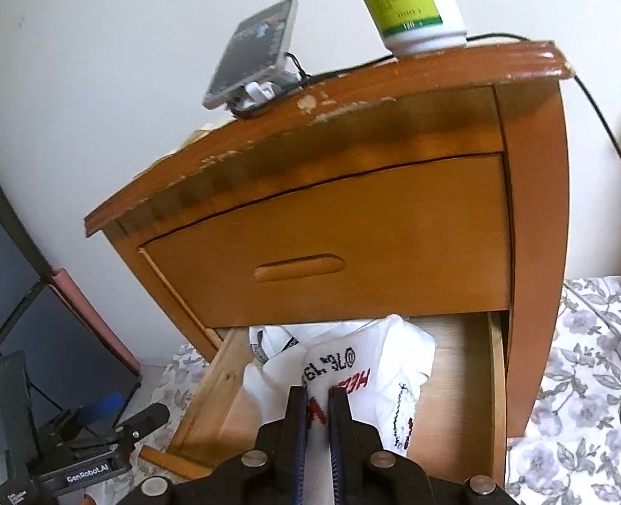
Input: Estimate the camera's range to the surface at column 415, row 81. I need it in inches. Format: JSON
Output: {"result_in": 6.0}
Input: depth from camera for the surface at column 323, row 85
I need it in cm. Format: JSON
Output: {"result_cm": 17.4}
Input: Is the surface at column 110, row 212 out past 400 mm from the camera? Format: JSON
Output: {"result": false}
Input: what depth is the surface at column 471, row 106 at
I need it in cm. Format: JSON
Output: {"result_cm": 16.9}
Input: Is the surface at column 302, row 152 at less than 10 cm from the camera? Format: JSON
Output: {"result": false}
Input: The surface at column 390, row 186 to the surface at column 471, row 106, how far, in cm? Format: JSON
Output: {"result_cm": 8.4}
